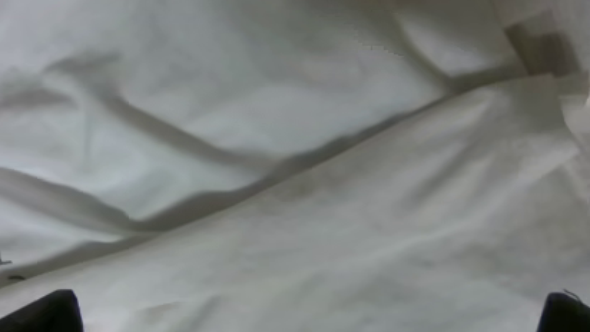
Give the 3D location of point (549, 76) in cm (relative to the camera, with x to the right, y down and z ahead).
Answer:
(9.6, -3.4, 17.1)

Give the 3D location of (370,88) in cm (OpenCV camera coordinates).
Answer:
(3.1, -3.2, 19.1)

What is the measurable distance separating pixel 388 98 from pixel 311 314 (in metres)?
0.104

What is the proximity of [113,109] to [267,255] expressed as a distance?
0.341 feet

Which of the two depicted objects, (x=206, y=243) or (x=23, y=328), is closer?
(x=23, y=328)

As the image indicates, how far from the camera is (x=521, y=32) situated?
172 mm

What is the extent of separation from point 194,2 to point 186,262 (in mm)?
123

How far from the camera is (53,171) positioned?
24.5cm

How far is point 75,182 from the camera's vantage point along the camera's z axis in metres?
0.242

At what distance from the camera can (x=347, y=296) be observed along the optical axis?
20.8 centimetres

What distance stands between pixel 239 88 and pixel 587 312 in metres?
0.160

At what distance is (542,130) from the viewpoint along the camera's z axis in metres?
0.174

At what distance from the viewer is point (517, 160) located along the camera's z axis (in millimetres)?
178

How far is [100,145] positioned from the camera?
235 mm

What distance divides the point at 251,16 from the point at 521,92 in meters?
0.115

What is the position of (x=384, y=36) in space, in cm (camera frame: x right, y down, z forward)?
(3.6, -5.3, 18.6)

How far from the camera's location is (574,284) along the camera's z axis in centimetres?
17.8

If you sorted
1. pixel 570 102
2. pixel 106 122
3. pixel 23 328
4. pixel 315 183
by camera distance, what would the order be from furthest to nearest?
pixel 106 122, pixel 315 183, pixel 570 102, pixel 23 328

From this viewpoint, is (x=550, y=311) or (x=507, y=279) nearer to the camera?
(x=550, y=311)

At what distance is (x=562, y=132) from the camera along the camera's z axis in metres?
0.172

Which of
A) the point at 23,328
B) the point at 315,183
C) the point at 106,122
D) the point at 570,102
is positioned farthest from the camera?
the point at 106,122

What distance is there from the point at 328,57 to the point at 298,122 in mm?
30

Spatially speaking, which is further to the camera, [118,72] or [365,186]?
[118,72]
